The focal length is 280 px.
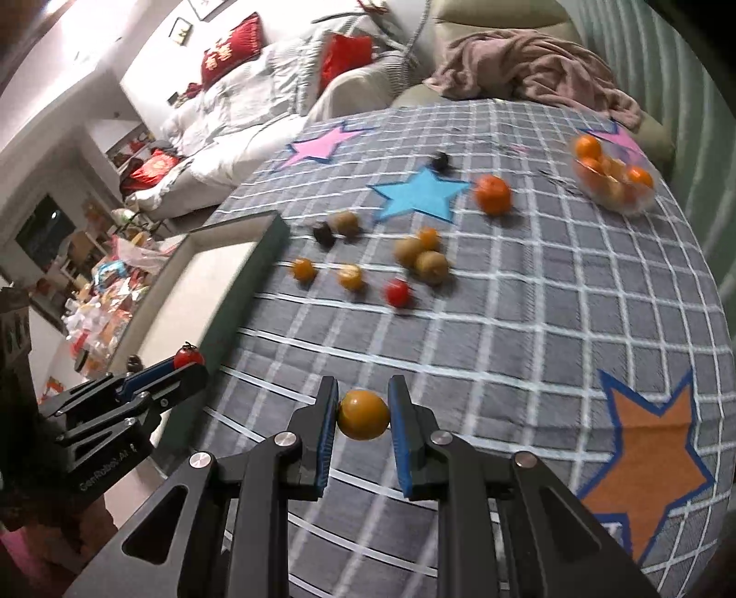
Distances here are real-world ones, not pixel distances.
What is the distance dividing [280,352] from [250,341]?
1.59 inches

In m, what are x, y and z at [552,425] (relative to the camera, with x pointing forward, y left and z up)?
(0.133, -0.116, -0.067)

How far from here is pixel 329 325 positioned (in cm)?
23.2

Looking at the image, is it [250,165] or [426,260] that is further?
[250,165]

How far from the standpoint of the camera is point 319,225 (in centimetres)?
28.5

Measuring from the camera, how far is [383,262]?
0.252m

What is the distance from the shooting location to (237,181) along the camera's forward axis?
1.330 meters

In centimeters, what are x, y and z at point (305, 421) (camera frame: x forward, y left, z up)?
(8.5, 1.8, -3.4)

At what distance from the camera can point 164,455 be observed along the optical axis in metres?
0.182

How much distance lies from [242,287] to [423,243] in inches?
7.09

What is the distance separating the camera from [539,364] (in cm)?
15.7

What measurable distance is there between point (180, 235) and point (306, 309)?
2442 millimetres

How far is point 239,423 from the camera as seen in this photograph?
0.205 metres

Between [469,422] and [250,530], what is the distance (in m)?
0.145

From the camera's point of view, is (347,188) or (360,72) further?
(360,72)

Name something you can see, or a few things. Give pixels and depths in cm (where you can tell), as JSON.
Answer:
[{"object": "small yellow-orange fruit", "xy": [364, 414], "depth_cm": 10.0}, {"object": "dark fruit", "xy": [323, 232], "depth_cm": 28.4}, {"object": "blue star", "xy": [416, 196], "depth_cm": 29.4}, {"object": "orange star", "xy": [653, 451]}]

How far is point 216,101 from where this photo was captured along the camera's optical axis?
151.1 centimetres

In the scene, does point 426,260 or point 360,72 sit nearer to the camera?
point 426,260
